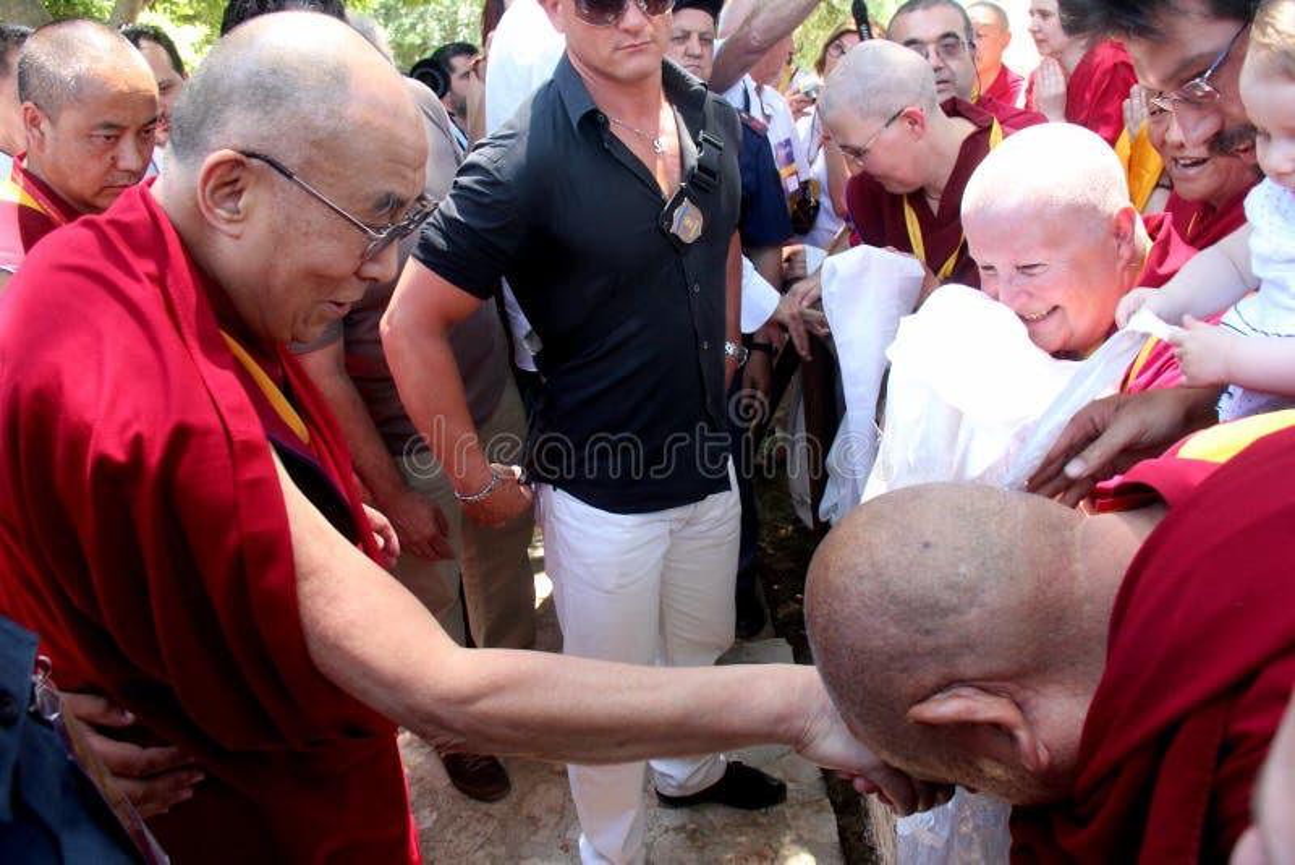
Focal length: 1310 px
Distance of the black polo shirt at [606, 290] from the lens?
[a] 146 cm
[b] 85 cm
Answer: [a] 146 cm
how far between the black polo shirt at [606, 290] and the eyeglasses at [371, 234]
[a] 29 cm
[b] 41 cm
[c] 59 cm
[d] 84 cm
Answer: [b] 41 cm
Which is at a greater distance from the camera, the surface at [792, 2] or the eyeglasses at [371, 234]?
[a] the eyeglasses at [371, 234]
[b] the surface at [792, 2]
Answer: [b] the surface at [792, 2]
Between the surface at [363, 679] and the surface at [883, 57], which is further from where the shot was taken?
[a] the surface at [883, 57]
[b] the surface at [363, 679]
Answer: [a] the surface at [883, 57]
